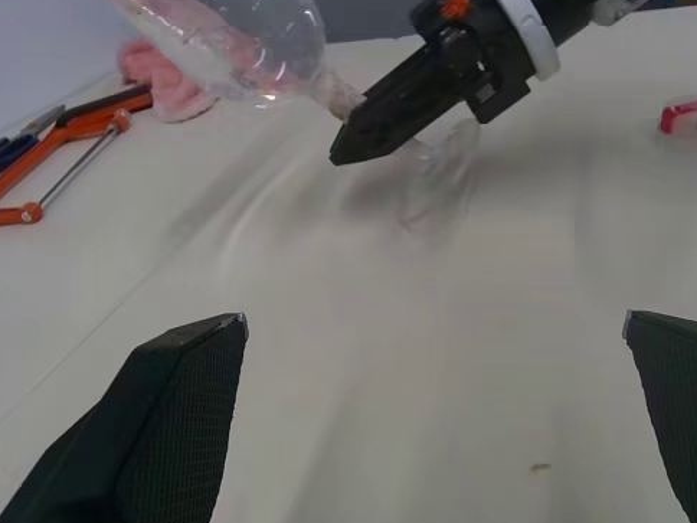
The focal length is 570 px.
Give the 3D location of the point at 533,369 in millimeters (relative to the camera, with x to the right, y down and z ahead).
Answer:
(71, 42, 212)

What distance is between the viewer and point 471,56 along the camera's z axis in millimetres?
256

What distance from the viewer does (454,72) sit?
0.262m

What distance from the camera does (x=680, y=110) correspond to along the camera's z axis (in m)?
0.321

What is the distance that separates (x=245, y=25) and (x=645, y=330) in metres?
0.238

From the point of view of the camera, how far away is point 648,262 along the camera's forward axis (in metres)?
0.245

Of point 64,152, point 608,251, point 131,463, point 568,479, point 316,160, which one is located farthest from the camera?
point 64,152

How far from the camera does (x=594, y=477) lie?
0.171 m

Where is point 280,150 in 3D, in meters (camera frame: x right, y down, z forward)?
(-0.052, -0.086, 0.451)

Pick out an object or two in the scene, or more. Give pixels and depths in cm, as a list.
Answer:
- small red-and-white cap (694, 117): 31.5 cm

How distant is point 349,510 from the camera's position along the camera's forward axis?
0.183m

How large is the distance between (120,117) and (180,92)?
0.210 feet

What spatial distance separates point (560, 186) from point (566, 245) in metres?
0.057

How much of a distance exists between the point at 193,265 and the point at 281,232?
5.4cm

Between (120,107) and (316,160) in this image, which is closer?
(316,160)

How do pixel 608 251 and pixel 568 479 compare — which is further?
pixel 608 251

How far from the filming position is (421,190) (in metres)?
0.343

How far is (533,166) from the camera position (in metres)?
0.336
